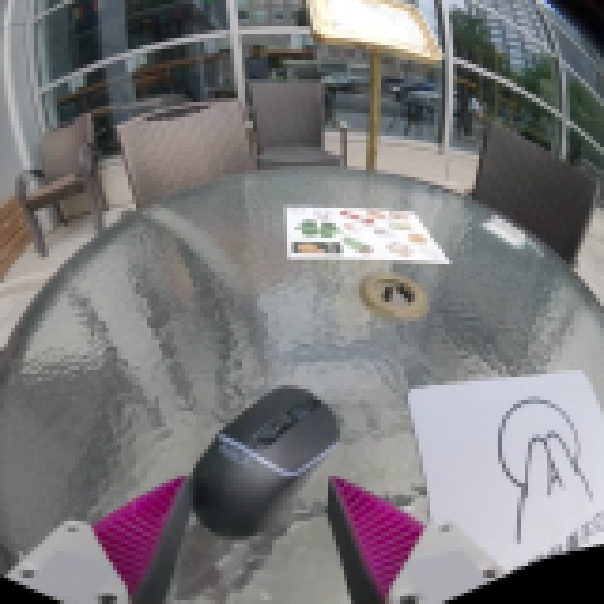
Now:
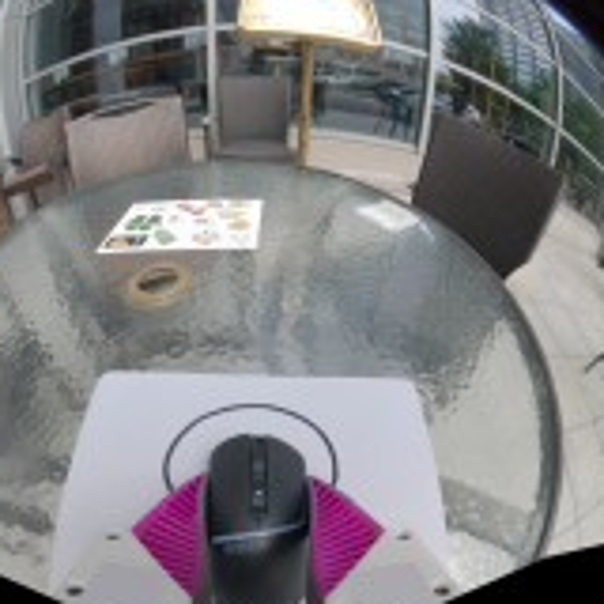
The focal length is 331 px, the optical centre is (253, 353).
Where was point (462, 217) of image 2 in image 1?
[516, 220]
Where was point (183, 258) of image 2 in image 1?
[396, 269]
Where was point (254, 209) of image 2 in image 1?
[415, 222]
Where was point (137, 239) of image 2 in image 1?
[329, 246]
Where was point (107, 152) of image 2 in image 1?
[168, 157]
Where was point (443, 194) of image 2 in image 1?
[499, 199]
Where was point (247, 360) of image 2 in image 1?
[504, 363]
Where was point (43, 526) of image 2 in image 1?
hidden
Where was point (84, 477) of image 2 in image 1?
[445, 492]
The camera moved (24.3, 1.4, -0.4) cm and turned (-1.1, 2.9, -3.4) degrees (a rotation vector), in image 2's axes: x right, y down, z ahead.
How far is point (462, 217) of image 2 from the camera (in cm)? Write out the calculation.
Match in image 1: (516, 220)
Lens distortion: too large to triangulate
Estimated depth ≈ 85.8 cm
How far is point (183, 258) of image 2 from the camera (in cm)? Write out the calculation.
Match in image 1: (396, 269)
Lens distortion: too large to triangulate
Estimated depth ≈ 37.5 cm
